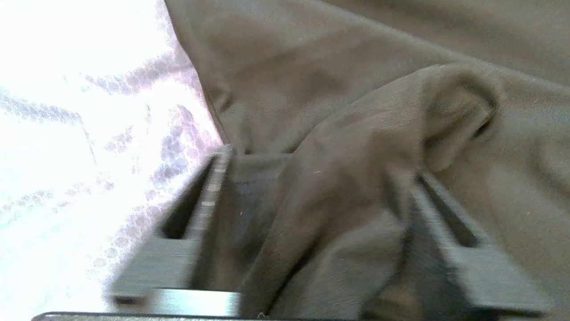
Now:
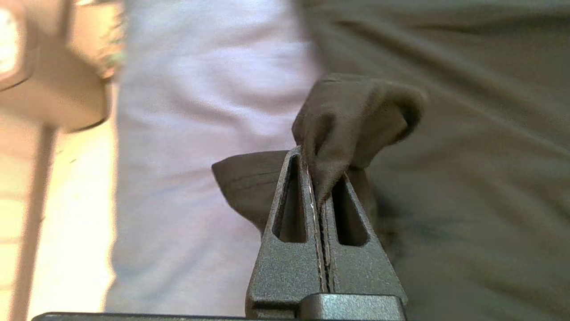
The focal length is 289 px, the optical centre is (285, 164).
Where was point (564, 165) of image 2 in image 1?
[536, 116]
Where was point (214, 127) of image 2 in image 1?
[49, 134]
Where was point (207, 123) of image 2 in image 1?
[40, 129]
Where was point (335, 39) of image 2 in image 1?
out of view
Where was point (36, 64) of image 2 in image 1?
out of view
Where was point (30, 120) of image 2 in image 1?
out of view
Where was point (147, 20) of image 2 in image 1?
out of view
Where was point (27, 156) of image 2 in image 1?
out of view
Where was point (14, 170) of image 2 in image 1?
out of view
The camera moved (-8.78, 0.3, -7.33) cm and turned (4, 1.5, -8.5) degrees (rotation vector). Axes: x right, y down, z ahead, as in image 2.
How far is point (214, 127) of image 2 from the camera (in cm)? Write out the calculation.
Same point in image 1: (49, 134)
Lens distortion: small
Corrected for the turn = (49, 134) rotated by (-4, -1.5, 8.5) degrees = (44, 118)
Disparity in x = 44 - 214 = -170 px
Pixels from centre = 44 - 285 = -241 px
Depth = (focal length * move right - pixels from centre * move ahead) / disparity = (289 * (-8.78) - (-241) * (-7.33)) / (-170) = (-2537.42 - 1766.53) / (-170) = -4303.95 / (-170) = 25.3 cm
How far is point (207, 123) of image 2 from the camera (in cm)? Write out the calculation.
Same point in image 1: (40, 129)
Lens distortion: small
Corrected for the turn = (40, 129) rotated by (-4, -1.5, 8.5) degrees = (36, 112)
Disparity in x = 36 - 207 = -171 px
Pixels from centre = 36 - 285 = -249 px
Depth = (focal length * move right - pixels from centre * move ahead) / disparity = (289 * (-8.78) - (-249) * (-7.33)) / (-171) = (-2537.42 - 1825.17) / (-171) = -4362.59 / (-171) = 25.5 cm
